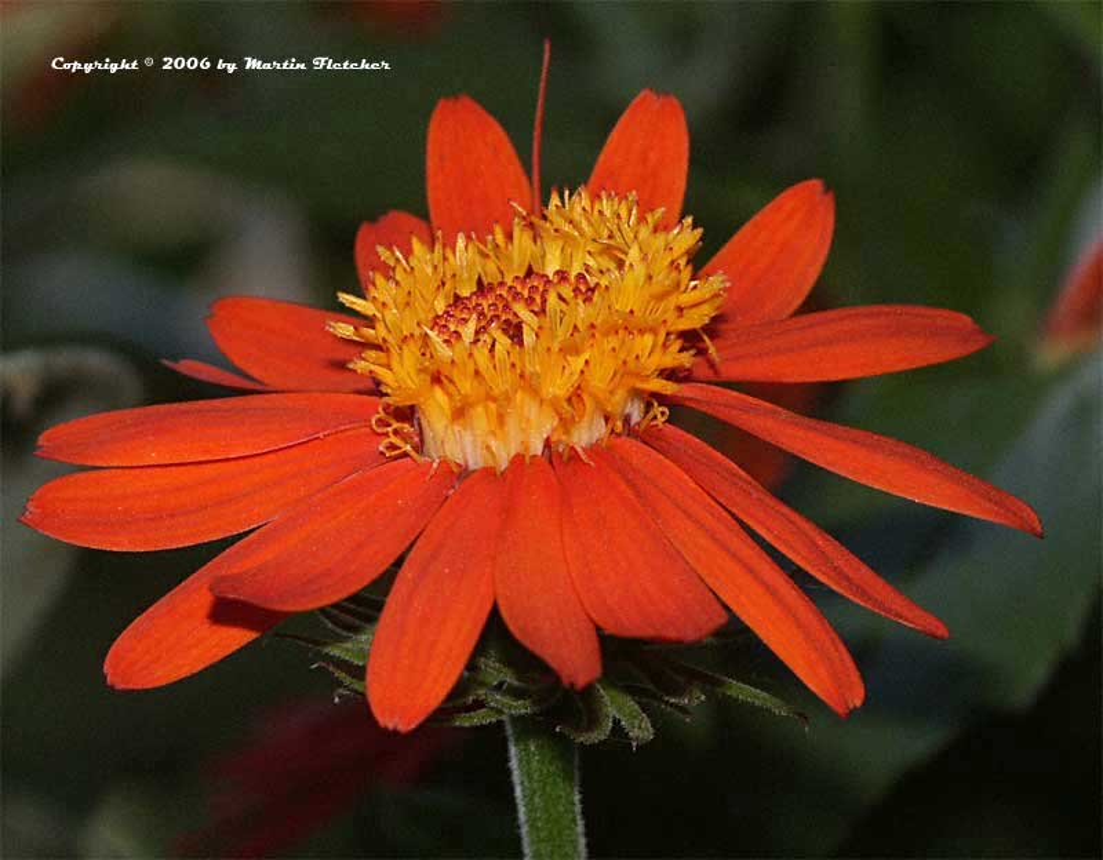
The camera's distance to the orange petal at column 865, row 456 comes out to 6.5 inches.
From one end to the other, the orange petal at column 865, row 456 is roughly 1.0 inches.
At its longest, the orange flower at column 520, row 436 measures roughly 2.7 inches.
